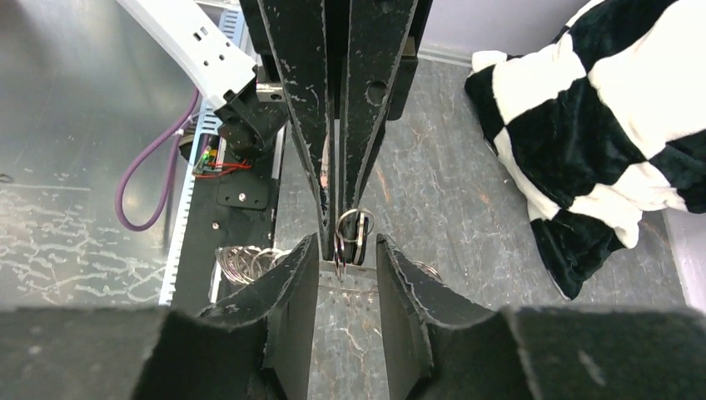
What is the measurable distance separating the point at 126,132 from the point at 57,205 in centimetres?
12.6

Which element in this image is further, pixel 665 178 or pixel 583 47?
pixel 583 47

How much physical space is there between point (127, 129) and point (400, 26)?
51.3cm

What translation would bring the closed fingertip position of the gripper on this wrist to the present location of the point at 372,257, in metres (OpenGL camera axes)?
(0.032, -0.065, -0.373)

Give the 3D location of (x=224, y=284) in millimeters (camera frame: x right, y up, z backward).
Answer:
(-165, -108, -467)

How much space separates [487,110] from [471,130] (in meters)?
0.047

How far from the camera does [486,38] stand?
0.710 meters

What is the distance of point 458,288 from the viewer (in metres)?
0.534

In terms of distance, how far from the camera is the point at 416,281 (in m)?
0.095

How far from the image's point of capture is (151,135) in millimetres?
510

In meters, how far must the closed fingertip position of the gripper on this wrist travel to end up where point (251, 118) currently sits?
0.295

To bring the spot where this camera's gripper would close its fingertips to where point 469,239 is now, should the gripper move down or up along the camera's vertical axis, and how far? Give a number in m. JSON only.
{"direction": "down", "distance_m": 0.043}

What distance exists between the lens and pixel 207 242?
0.478m

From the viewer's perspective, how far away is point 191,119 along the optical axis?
531 mm

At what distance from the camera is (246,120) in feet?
1.310

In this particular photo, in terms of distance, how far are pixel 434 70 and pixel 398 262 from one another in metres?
0.625

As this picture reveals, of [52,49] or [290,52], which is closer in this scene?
[290,52]

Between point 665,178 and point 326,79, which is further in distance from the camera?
point 665,178

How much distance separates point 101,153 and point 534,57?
25.71 inches

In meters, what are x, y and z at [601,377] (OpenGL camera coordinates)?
(0.021, -0.015, -0.030)

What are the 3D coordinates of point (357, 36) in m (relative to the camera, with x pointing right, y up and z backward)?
(0.002, 0.055, -0.119)

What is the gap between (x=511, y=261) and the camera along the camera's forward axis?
567 mm

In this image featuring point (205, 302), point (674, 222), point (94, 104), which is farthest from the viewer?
point (674, 222)

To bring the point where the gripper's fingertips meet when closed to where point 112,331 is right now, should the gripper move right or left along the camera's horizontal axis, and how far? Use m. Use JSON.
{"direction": "left", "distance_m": 0.020}

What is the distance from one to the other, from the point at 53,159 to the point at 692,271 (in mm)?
1018

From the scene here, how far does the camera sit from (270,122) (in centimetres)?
41.7

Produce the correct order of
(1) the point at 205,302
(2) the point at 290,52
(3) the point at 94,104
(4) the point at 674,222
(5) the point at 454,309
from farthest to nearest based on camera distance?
(4) the point at 674,222 > (3) the point at 94,104 > (1) the point at 205,302 > (2) the point at 290,52 > (5) the point at 454,309
